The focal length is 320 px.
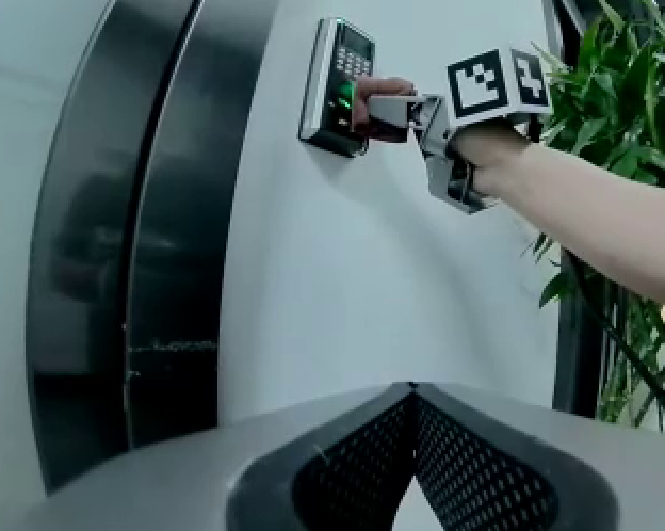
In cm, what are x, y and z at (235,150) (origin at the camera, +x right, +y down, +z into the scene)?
(-9.8, -11.1, 30.9)

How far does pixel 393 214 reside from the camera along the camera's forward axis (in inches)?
18.66

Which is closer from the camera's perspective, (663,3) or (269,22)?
(269,22)

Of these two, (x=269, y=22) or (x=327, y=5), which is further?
(x=327, y=5)

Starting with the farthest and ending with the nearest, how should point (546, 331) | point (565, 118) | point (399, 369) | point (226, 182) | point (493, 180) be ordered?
1. point (546, 331)
2. point (565, 118)
3. point (399, 369)
4. point (226, 182)
5. point (493, 180)

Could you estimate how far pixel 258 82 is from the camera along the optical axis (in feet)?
1.162

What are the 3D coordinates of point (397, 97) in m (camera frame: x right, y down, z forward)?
(0.064, -0.181, 0.311)

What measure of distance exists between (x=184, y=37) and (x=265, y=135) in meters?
0.137

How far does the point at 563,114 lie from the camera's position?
1.786ft

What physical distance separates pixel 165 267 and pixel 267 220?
0.125m

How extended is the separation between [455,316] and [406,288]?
144 millimetres

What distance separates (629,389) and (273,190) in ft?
2.974

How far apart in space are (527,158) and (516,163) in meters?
0.011

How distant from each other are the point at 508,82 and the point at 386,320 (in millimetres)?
353

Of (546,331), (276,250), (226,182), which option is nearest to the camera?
(226,182)

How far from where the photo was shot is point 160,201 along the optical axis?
0.280 m

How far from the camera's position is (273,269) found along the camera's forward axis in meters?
0.374

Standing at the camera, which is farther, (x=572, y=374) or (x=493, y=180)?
(x=572, y=374)

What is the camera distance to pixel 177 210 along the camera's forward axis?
28.7 centimetres

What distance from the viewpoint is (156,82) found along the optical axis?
285 mm

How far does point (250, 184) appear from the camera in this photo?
0.356 m

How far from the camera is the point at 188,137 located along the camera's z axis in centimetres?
28.7

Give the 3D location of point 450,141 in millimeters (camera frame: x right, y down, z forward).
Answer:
(108, -116, 272)
